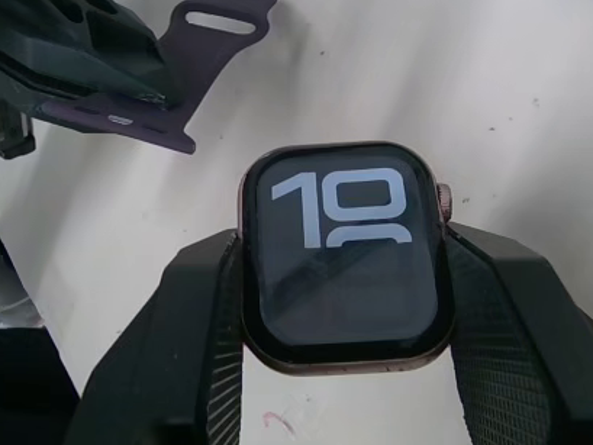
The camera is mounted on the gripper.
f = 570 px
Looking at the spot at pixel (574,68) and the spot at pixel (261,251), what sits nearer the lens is the spot at pixel (261,251).
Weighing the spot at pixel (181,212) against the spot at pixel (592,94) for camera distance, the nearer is the spot at pixel (592,94).
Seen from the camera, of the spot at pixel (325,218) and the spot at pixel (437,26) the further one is the spot at pixel (437,26).
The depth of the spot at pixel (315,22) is 17.3 cm.
